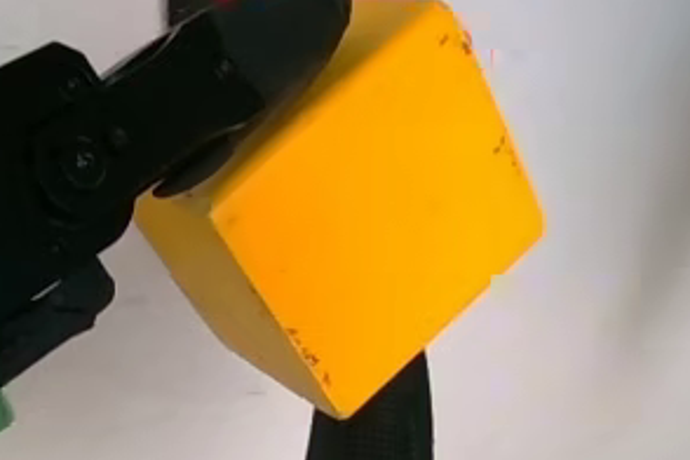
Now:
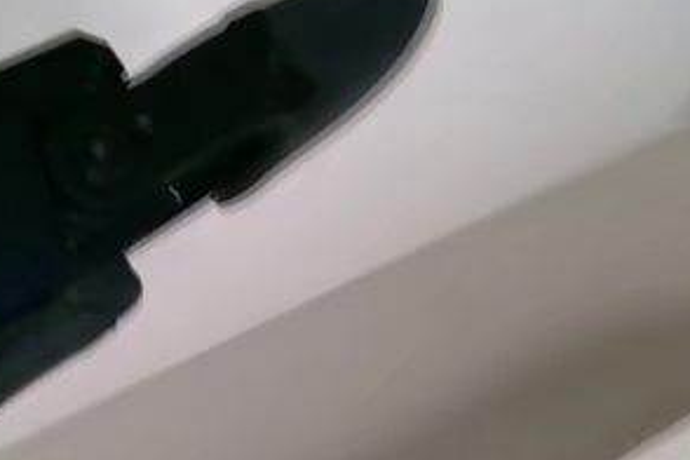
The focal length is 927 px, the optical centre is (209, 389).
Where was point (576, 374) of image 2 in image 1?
out of view
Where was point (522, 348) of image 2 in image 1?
out of view
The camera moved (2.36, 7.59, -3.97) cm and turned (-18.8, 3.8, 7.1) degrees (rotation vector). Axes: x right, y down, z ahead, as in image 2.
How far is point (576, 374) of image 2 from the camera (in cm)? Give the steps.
Match in image 1: out of view, so can't triangulate
Depth ≈ 104.1 cm
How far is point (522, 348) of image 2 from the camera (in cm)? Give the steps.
Match in image 1: out of view, so can't triangulate
Depth ≈ 103.8 cm
